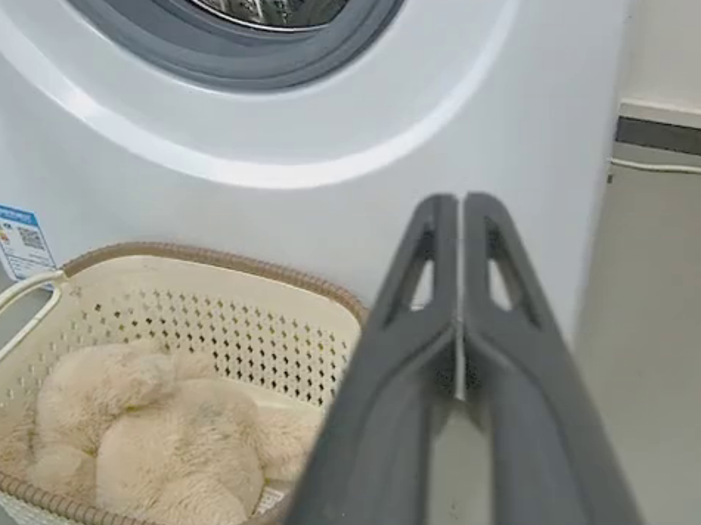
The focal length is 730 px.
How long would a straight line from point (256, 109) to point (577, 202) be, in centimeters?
25.9 cm
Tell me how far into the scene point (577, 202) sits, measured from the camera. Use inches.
19.2 in
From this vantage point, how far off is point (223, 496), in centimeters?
56.7 cm
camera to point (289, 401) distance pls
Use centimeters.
71.7 cm
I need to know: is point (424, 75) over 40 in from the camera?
No
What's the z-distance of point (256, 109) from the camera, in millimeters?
576 mm
